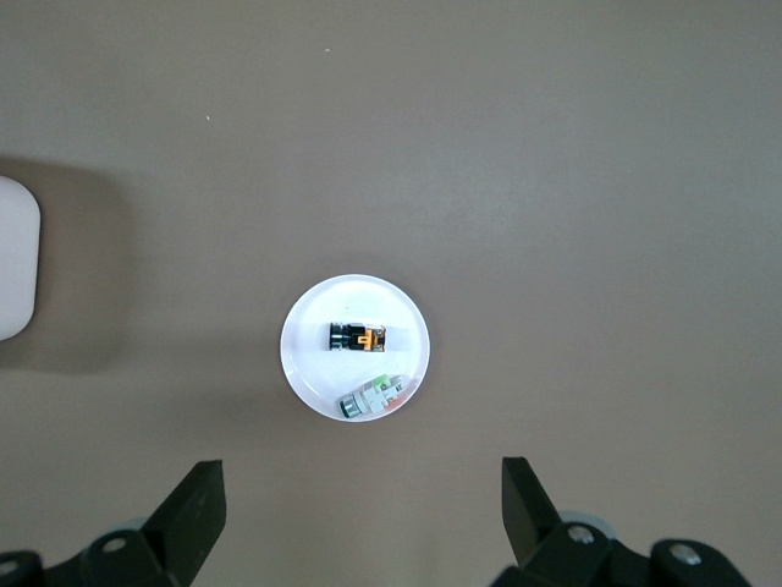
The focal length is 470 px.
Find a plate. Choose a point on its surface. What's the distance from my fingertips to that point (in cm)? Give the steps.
Where the fingertips would meet: at (362, 467), depth ≈ 16.4 cm
Plate: at (321, 376), depth ≈ 60.0 cm
Forward = object depth - fingertip depth = 60.0 - 16.4 = 43.6 cm
Right of the fingertips ≈ -8.0 cm
Down from the fingertips ≈ 4.2 cm
Straight-line distance = √(forward² + right² + down²) = √(43.6² + (-8.0)² + 4.2²) = 44.5 cm
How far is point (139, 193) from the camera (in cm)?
58.0
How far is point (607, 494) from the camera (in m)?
0.627
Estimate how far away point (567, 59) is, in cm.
58.3
